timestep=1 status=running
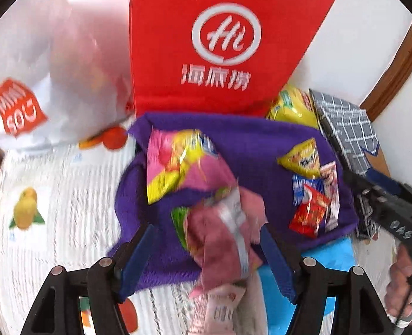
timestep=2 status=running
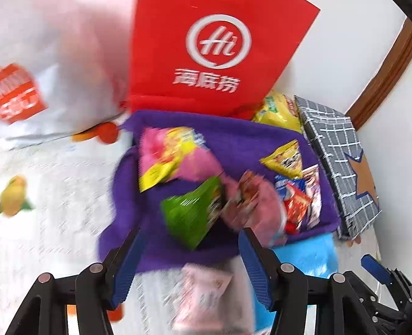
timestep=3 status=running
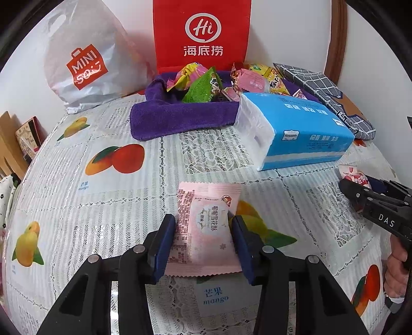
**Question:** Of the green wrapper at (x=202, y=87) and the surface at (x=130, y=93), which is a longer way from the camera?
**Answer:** The surface at (x=130, y=93)

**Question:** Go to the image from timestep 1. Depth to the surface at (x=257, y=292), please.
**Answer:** 13.6 cm

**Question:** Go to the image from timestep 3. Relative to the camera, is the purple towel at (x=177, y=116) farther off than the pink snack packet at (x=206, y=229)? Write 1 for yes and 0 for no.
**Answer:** 1

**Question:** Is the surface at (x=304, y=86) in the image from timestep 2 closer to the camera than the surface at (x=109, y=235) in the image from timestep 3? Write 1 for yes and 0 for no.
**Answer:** 0

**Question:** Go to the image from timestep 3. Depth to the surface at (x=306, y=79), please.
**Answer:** 36.3 cm

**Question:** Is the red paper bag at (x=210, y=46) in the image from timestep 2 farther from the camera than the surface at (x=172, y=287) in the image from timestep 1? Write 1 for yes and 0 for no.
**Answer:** 1

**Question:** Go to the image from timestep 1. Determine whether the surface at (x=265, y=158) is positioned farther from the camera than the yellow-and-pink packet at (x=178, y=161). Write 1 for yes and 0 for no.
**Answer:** 1

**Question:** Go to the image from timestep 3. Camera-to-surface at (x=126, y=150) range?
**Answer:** 18.1 cm

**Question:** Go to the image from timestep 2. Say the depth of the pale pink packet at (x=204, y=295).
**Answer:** 16.6 cm

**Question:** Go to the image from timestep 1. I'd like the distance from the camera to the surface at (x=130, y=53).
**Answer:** 17.2 cm

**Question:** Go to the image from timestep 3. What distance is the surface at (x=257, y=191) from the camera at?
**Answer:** 14.7 cm

